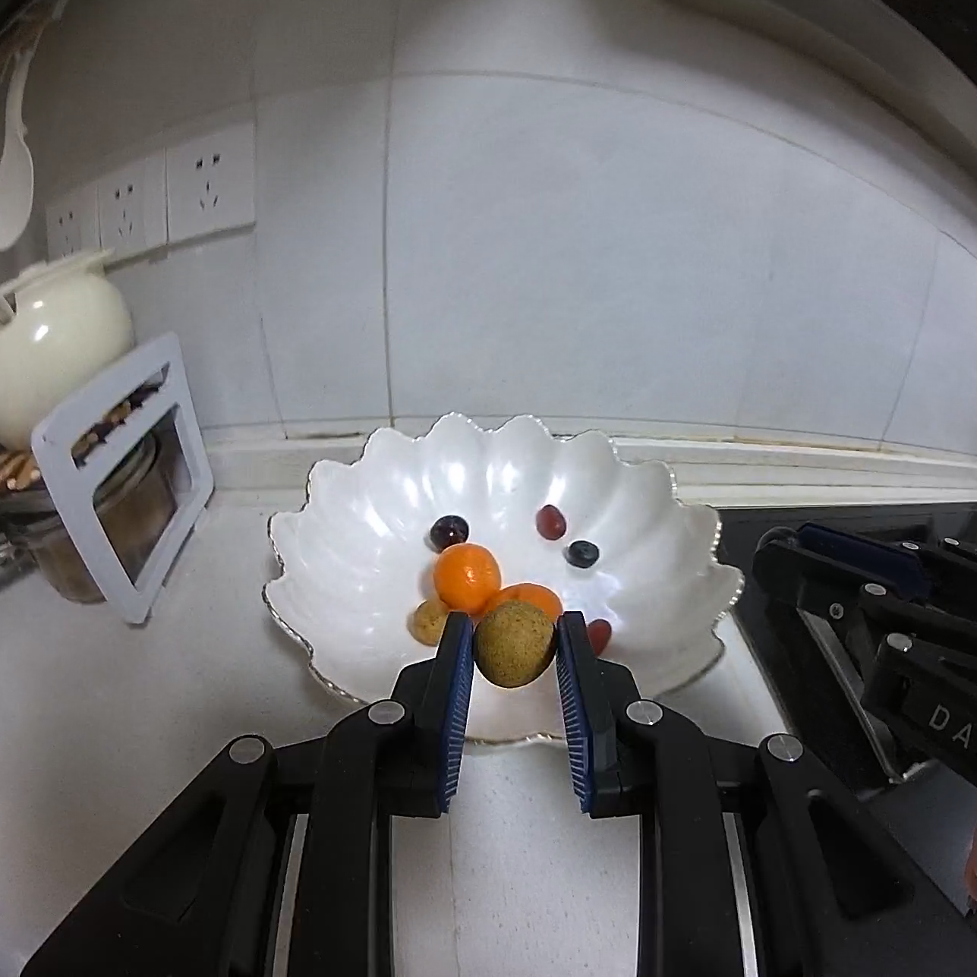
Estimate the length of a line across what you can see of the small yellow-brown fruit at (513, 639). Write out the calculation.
Real span ≈ 2.2 cm
Endpoints: (513, 600), (513, 687)
Apparent span = 687 − 600 = 87 px
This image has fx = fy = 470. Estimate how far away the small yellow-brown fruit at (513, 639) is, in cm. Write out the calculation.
Distance = focal length × real span ÷ apparent span = 470 × 2.2 ÷ 87 = 11.9 cm
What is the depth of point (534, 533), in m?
0.364
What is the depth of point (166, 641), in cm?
25.4
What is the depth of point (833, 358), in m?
0.397
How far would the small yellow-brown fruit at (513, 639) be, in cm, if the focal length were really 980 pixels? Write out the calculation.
Distance = focal length × real span ÷ apparent span = 980 × 2.2 ÷ 87 = 24.8 cm
